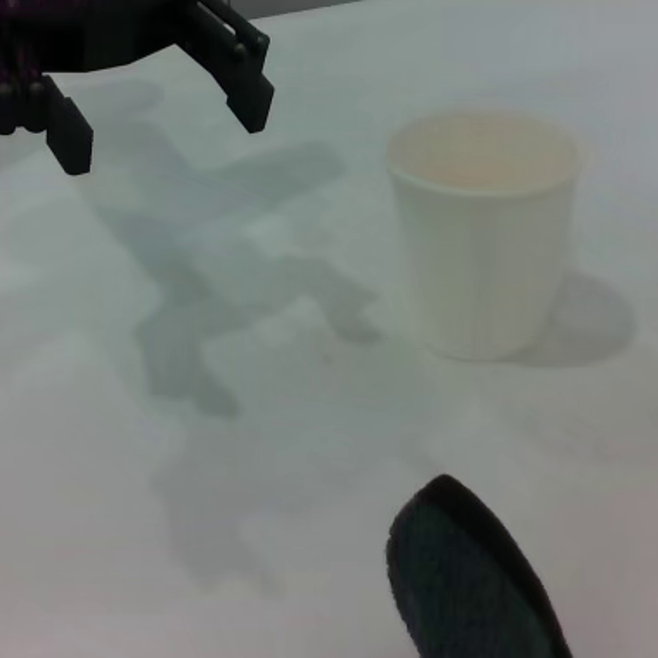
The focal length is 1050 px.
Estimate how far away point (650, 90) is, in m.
0.631
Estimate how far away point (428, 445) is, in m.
0.394
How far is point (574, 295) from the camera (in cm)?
46.6
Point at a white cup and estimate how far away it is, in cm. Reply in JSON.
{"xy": [466, 222], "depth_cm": 38.3}
